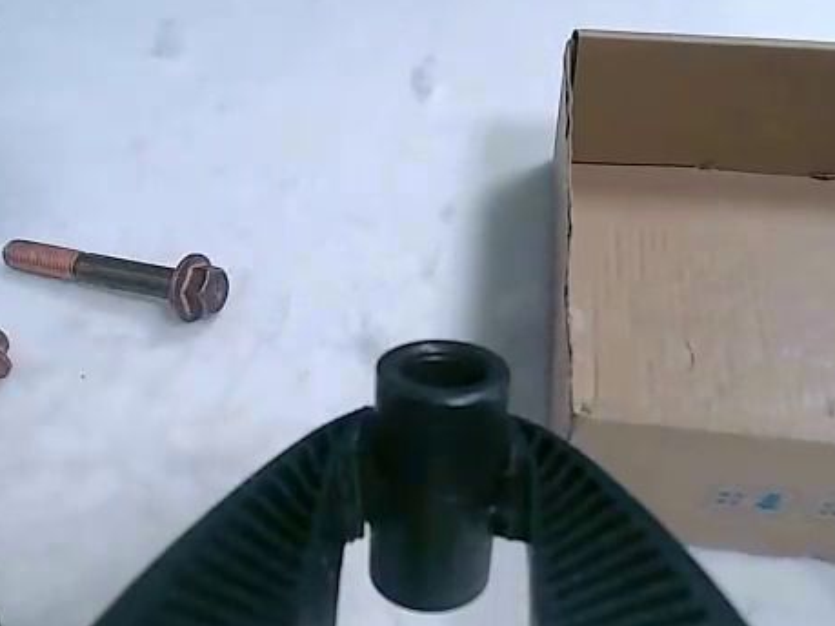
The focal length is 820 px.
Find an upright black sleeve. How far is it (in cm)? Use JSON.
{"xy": [437, 510], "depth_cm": 11.9}
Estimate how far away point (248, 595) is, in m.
0.090
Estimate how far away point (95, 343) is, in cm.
23.4
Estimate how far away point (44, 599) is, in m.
0.187
